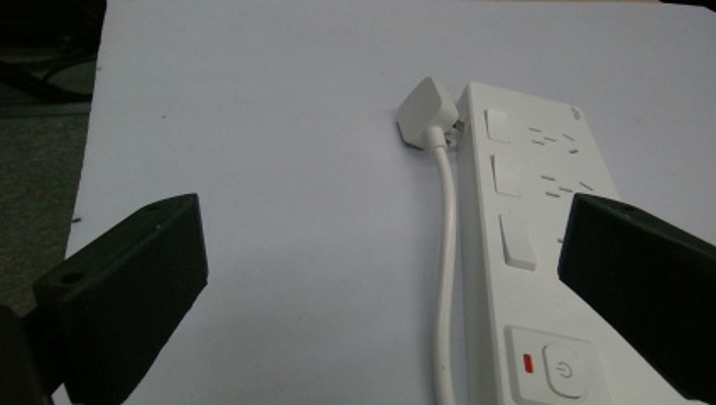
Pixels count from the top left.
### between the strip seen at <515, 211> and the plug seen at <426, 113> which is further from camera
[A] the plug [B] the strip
[A] the plug

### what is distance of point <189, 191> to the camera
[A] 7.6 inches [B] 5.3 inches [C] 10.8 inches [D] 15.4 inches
[A] 7.6 inches

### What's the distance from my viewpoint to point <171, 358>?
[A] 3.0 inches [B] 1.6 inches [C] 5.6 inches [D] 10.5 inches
[C] 5.6 inches

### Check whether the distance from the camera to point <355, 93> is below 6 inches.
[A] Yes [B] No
[B] No

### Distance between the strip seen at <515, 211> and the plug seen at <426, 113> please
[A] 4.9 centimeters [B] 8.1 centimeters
[B] 8.1 centimeters

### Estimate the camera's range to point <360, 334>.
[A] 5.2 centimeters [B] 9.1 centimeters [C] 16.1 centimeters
[C] 16.1 centimeters

